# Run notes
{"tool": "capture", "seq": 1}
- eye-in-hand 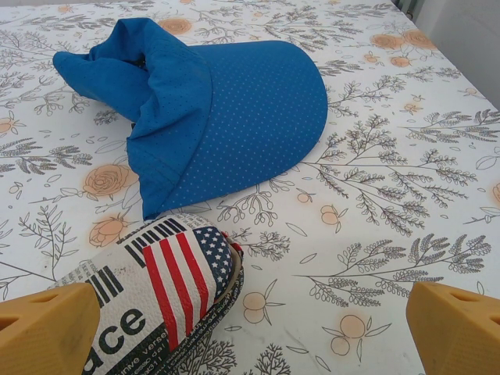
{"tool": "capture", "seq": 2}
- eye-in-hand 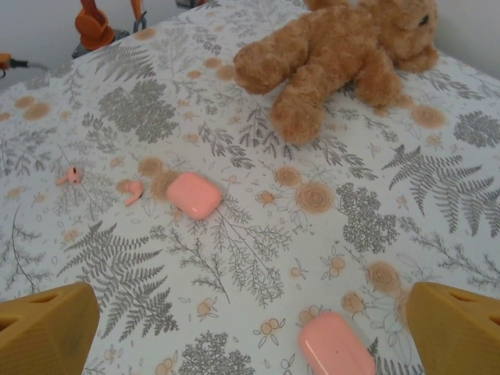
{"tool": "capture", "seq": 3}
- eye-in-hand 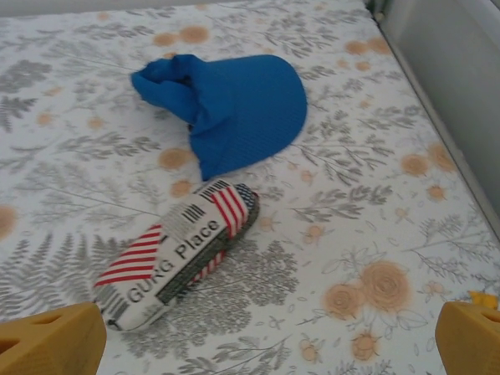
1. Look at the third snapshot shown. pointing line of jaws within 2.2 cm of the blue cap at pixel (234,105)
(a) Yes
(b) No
b
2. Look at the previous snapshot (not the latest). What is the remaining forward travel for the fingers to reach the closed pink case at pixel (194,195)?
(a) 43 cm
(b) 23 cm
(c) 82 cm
b
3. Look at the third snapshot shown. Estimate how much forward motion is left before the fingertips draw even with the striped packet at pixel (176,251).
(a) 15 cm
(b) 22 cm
a
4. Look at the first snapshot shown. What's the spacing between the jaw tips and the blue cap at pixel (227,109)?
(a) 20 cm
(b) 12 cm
b
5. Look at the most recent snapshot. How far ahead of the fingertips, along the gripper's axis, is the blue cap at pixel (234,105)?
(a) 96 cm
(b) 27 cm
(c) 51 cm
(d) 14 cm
b
